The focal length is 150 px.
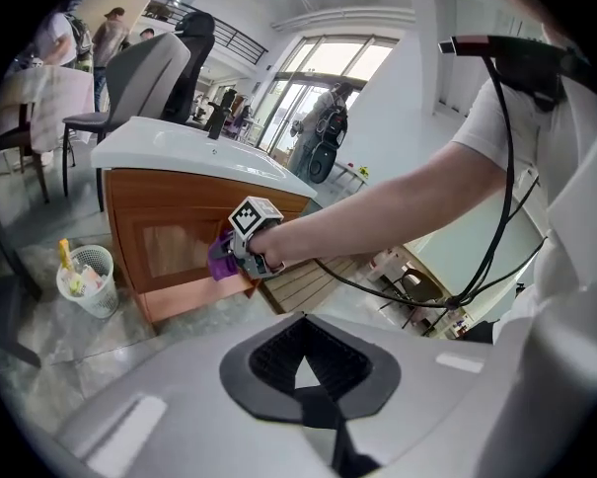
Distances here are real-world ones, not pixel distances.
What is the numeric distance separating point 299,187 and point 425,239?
8.276 feet

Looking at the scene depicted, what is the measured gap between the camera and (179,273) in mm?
392

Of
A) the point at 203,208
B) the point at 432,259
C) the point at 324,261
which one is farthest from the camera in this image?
the point at 432,259

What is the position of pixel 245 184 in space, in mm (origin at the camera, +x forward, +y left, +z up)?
(362, 138, 142)

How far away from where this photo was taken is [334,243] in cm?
24.3

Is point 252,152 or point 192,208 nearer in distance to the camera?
point 192,208

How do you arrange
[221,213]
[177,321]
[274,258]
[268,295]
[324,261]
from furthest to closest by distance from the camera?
[324,261]
[268,295]
[177,321]
[221,213]
[274,258]

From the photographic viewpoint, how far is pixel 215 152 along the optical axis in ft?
1.606

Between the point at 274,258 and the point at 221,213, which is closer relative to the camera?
the point at 274,258

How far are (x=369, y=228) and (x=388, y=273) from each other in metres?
2.606

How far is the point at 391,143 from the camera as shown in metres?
2.070

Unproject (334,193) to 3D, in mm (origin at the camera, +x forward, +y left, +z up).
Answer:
(2663, -659, 861)

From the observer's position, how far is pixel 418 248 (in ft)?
6.648

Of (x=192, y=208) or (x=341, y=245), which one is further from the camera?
(x=192, y=208)

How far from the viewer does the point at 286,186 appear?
46.7 centimetres

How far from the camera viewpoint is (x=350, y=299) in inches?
61.40

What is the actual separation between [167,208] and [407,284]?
93.77 inches

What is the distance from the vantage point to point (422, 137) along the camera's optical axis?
1.743 meters

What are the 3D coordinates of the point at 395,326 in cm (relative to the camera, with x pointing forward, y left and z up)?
(153.7, -124.6, -113.0)

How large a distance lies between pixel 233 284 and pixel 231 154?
70.8 cm

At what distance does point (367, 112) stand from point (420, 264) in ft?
9.351

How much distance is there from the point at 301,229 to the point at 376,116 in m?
3.277

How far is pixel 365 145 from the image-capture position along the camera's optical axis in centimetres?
233.6
